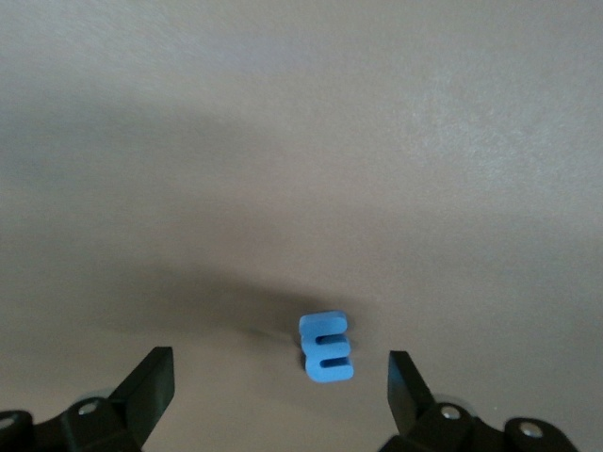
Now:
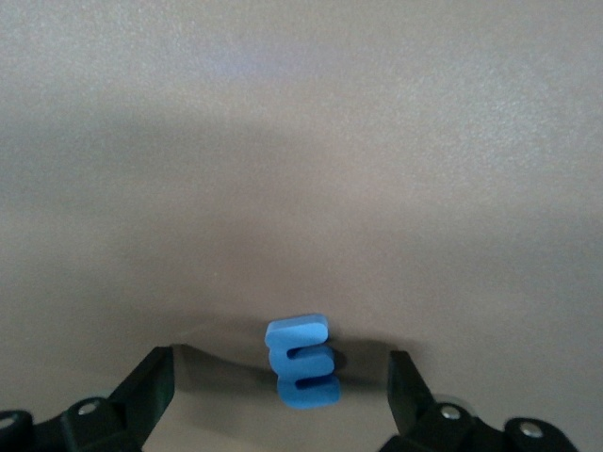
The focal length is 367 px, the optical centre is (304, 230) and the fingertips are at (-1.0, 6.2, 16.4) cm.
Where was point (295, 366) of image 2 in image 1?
[320, 349]
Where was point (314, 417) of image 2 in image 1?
[333, 387]
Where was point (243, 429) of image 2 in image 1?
[273, 389]
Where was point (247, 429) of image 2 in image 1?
[276, 390]
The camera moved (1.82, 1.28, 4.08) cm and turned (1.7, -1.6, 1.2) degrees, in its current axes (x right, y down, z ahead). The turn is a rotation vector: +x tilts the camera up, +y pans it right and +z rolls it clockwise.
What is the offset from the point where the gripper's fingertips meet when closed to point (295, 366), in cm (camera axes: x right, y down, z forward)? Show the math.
Same point in image 1: (320, 349)
Lens distortion: small
Without the rotation = (320, 349) rotated by (-1.7, 1.6, -1.2) degrees = (333, 361)
Shift in x = 333 - 295 = 38 px
Pixels from centre = 333 - 304 = 29 px
Depth = (focal length * move right - pixels from centre * move ahead) / shift = (367 * 1.82 - 29 * 4.08) / 38 = (667.94 - 118.32) / 38 = 549.62 / 38 = 14.5 cm
Right of the camera = (x - centre x) * depth / focal length = (295 - 304) * 14.5 / 367 = -0.4 cm
Down from the camera = (y - centre y) * depth / focal length = (366 - 230) * 14.5 / 367 = 5.4 cm
Offset = (right, down, depth) - fingertips = (-0.4, 5.4, 14.5) - (-1.0, 6.2, 16.4) = (0.6, -0.8, -1.9) cm
If I closed now, would that point be between the fingertips? yes
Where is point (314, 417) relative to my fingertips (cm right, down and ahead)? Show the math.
Same point in image 1: (333, 387)
Lens distortion: small
Without the rotation = (333, 387) rotated by (-1.7, 1.6, -1.2) degrees = (347, 400)
Shift in x = 347 - 314 = 33 px
Pixels from centre = 347 - 304 = 43 px
Depth = (focal length * move right - pixels from centre * move ahead) / shift = (367 * 1.82 - 43 * 4.08) / 33 = (667.94 - 175.44) / 33 = 492.5 / 33 = 14.9 cm
Right of the camera = (x - centre x) * depth / focal length = (314 - 304) * 14.9 / 367 = 0.4 cm
Down from the camera = (y - centre y) * depth / focal length = (417 - 230) * 14.9 / 367 = 7.6 cm
Offset = (right, down, depth) - fingertips = (0.4, 7.6, 14.9) - (-1.0, 6.2, 16.4) = (1.4, 1.4, -1.5) cm
If I closed now, would that point be between the fingertips? maybe
